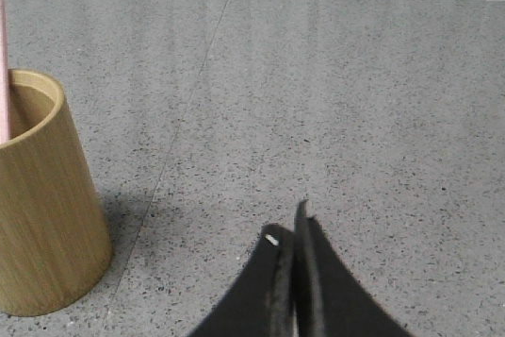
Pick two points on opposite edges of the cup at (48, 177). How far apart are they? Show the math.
True size ≈ 14.5 cm
Edge pixels: (48, 75), (48, 311)
Size in pixels = 311 − 75 = 236 px
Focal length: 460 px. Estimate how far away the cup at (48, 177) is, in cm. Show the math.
Depth = focal length × true size ÷ size in pixels = 460 × 14.5 ÷ 236 = 28.3 cm
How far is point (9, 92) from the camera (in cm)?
27.8
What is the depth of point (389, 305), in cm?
30.0
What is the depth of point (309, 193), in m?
0.380
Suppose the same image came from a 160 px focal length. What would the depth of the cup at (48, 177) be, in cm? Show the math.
Depth = focal length × true size ÷ size in pixels = 160 × 14.5 ÷ 236 = 9.8 cm
